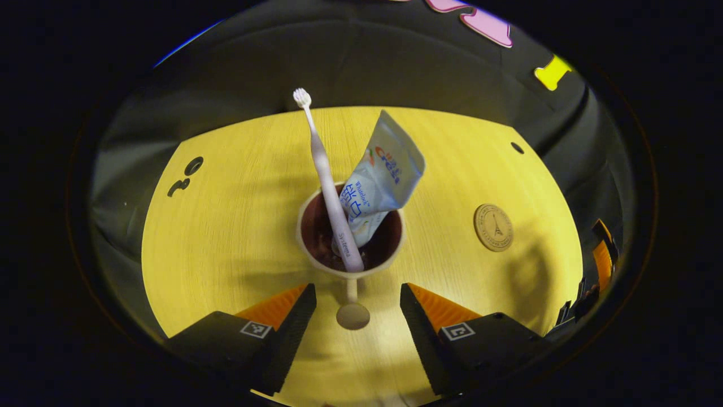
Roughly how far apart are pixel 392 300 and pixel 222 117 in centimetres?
47.4

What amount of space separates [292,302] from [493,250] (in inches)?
11.22

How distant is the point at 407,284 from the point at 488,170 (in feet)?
1.053

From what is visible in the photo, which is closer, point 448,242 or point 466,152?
point 448,242

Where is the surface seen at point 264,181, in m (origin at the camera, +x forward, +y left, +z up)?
(0.251, 0.148, 0.049)

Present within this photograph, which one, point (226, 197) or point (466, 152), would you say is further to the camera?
point (466, 152)

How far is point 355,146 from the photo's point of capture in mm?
295

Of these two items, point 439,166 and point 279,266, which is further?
point 439,166

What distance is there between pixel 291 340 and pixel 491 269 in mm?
279

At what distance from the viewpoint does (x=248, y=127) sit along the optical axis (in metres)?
0.308

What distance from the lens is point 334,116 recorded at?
0.328 meters

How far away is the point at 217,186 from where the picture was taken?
0.240m

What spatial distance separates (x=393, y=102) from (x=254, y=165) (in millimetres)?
317

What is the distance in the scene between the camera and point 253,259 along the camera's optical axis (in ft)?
0.647

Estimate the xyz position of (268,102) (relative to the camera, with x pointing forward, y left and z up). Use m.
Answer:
(0.257, 0.175, 0.230)

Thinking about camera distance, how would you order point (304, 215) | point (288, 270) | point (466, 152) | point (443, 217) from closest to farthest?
point (304, 215) < point (288, 270) < point (443, 217) < point (466, 152)

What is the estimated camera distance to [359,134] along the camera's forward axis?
1.020 feet

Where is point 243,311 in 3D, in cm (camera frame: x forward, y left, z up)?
(8.0, 7.5, -7.5)

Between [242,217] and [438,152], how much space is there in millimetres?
357

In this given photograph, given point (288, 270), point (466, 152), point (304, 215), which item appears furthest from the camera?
point (466, 152)

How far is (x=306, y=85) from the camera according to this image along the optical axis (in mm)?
237

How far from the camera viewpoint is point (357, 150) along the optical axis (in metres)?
0.291

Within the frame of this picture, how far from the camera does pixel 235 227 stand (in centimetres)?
21.4
